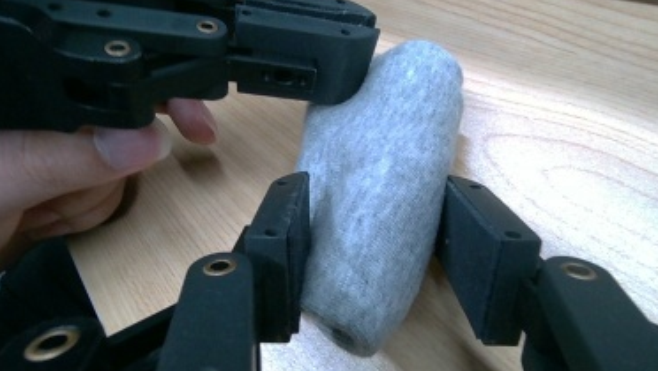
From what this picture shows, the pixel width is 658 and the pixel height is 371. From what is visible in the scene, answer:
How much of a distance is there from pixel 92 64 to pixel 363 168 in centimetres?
6.3

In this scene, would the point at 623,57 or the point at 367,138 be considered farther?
the point at 623,57

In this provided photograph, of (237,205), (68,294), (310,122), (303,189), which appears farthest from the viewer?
(68,294)

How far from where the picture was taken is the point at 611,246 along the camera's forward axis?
0.10m

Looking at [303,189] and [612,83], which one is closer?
[303,189]

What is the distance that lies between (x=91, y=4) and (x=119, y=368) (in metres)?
0.09

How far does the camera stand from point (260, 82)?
0.366ft

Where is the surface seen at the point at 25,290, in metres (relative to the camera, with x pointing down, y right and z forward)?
(0.063, -0.180, 0.232)

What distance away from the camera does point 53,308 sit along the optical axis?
0.22 meters

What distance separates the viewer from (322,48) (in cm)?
10.7

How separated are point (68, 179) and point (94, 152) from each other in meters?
0.01

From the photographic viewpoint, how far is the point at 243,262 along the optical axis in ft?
0.21

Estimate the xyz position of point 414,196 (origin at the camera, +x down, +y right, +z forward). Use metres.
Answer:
(0.003, 0.019, 0.083)

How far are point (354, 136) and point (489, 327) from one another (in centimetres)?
5.1

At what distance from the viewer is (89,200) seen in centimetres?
14.8

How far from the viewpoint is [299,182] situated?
88 mm

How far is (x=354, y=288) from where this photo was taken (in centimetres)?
7.6

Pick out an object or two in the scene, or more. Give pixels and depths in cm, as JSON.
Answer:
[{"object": "sock", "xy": [379, 200], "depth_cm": 8.1}]
